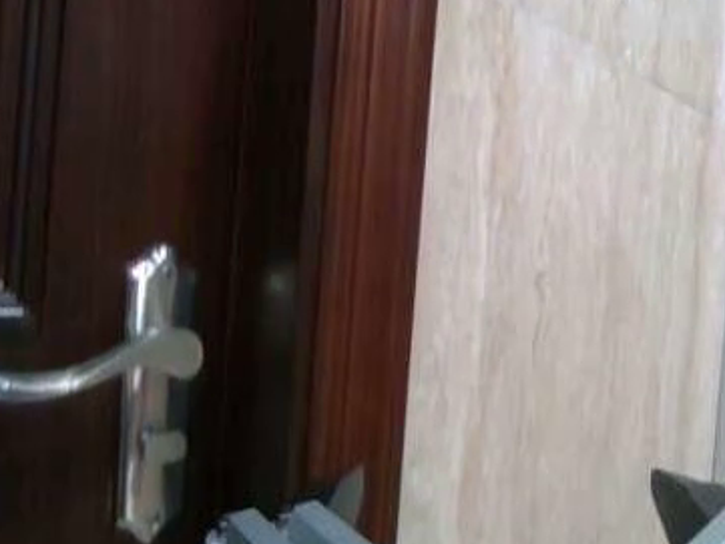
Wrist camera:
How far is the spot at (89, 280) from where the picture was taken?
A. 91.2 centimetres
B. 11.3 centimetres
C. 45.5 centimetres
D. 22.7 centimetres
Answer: C. 45.5 centimetres
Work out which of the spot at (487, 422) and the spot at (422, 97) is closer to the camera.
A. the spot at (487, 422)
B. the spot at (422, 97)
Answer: B. the spot at (422, 97)
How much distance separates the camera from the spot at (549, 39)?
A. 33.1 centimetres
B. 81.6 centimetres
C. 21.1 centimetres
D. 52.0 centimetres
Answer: D. 52.0 centimetres
